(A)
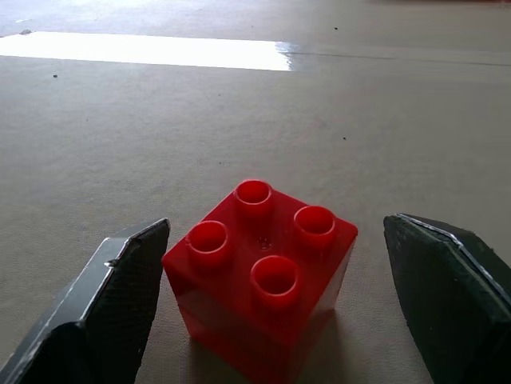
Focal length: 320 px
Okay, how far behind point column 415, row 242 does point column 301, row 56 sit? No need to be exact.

6 inches.

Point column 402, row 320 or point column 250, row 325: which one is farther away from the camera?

Point column 402, row 320.

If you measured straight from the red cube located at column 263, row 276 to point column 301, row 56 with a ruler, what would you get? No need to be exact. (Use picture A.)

8 inches.

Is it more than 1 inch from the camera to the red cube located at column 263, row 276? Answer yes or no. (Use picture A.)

Yes.

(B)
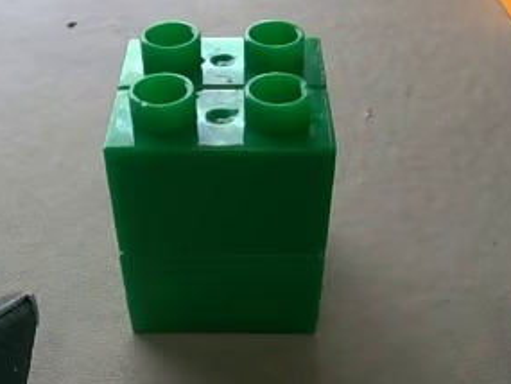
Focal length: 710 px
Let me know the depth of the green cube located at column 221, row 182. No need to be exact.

4 inches.

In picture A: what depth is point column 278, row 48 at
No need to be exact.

9 inches.

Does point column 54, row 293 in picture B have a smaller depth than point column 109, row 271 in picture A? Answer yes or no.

No.

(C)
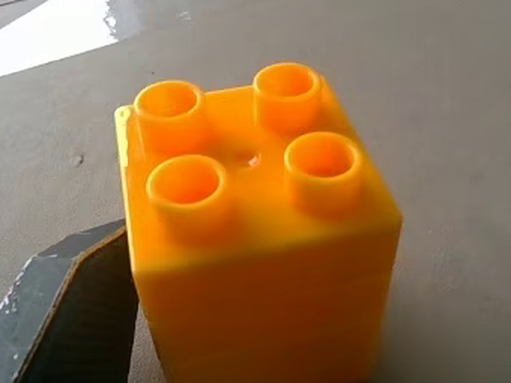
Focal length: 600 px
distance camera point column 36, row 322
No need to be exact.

3 inches.

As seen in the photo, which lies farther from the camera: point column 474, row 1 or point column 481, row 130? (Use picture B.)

Point column 474, row 1.

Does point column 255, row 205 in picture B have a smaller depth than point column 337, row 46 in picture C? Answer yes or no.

Yes.

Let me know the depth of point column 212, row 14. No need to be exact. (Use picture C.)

7 inches.

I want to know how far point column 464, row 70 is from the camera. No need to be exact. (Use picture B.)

8 inches.

